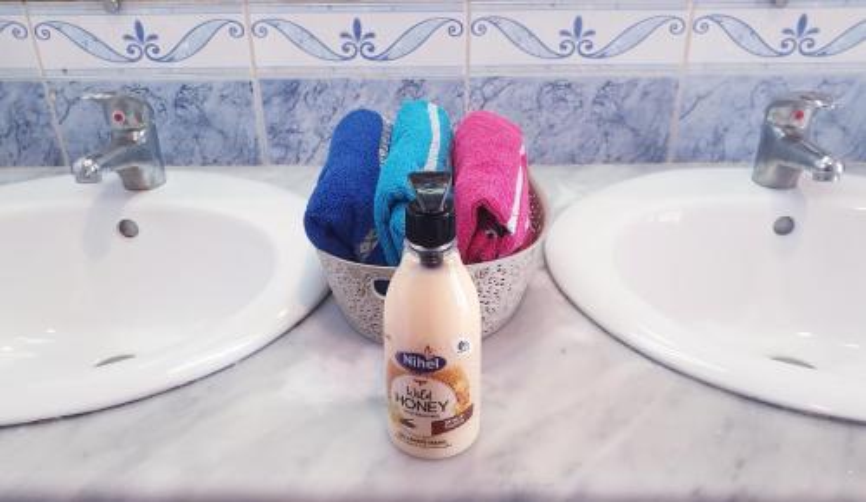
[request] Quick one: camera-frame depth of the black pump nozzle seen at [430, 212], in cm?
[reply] 68.5 centimeters.
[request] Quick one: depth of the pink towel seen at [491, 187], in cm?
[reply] 80.8 centimeters.
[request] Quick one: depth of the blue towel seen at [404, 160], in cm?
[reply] 83.9 centimeters.
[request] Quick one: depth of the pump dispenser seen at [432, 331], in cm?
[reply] 69.8 centimeters.
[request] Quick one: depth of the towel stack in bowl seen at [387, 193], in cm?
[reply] 79.9 centimeters.
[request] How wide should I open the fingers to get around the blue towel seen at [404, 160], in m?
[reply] 0.059 meters.
